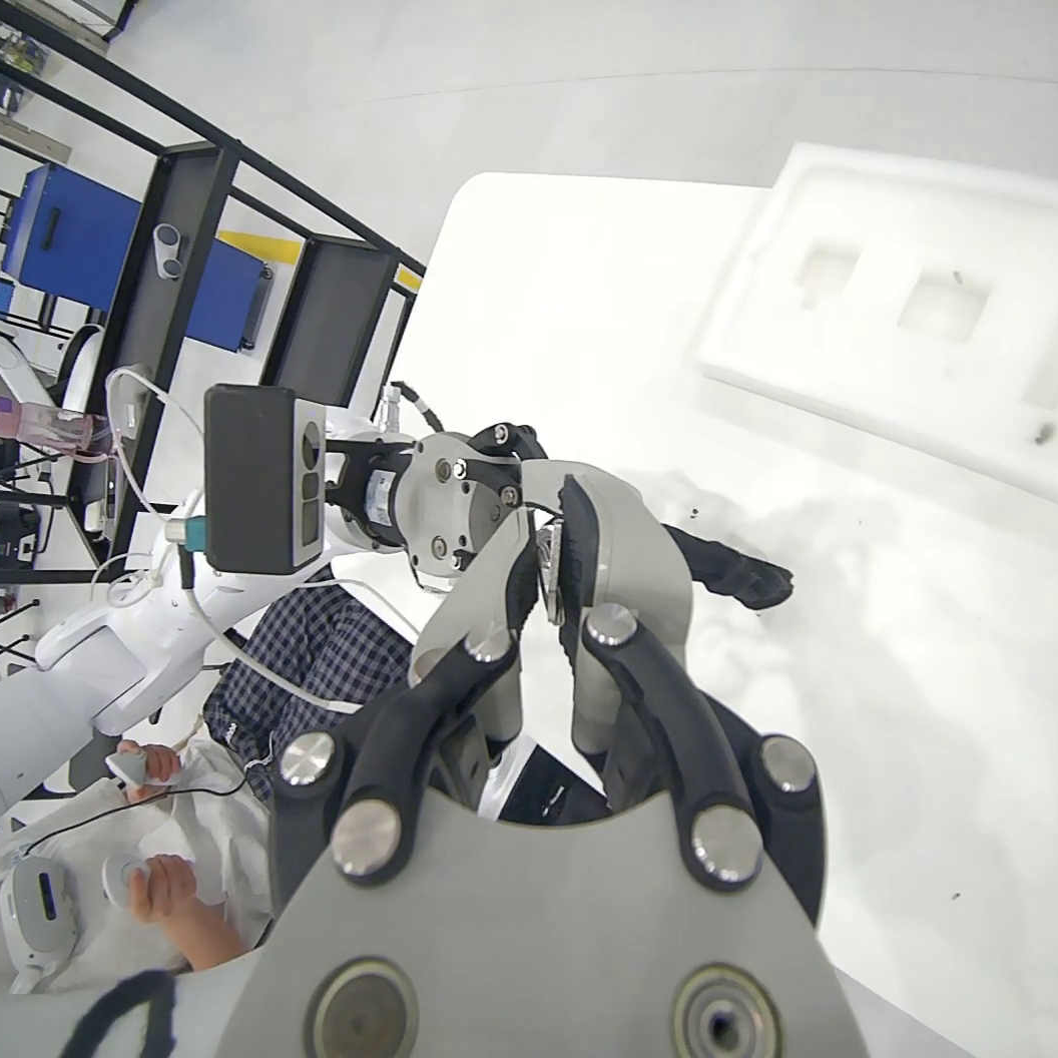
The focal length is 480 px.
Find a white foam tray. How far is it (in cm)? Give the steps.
Location: (1005, 325)
Opposite edges: (909, 445), (1007, 173)
Apparent size = sqrt((1007 - 909)^2 + (445 - 173)^2) = 289 px
Physical size ≈ 21.0 cm
Distance from the camera = focal length * physical size / apparent size = 480 * 21.0 / 289 = 34.9 cm
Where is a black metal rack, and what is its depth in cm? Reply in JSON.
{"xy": [320, 362], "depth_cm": 113.7}
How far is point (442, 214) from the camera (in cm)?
151.9
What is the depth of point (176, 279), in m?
0.807
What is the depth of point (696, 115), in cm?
112.8
